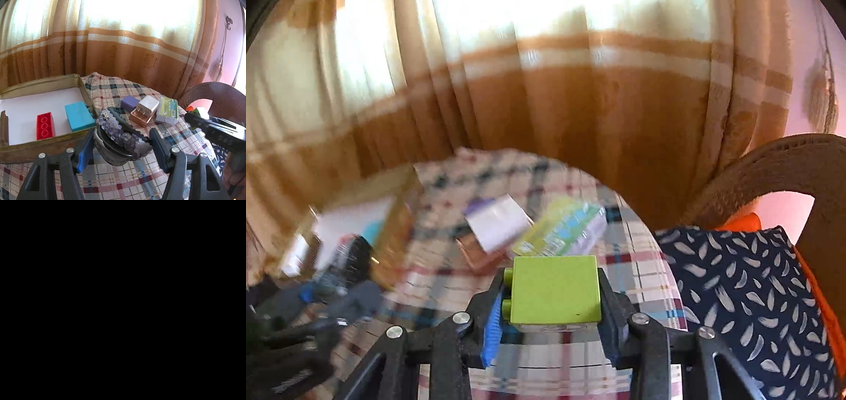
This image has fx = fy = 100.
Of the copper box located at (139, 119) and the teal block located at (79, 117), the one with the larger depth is the copper box.
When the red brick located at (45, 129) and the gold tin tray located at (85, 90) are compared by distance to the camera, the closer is the red brick.
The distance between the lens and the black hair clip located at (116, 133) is 0.09 m.
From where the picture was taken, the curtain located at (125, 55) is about 0.45 m away.
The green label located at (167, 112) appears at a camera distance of 0.22 m.
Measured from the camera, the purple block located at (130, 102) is 0.25 m away.
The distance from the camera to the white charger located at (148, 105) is 0.22 m.
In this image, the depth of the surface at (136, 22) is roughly 0.39 m.
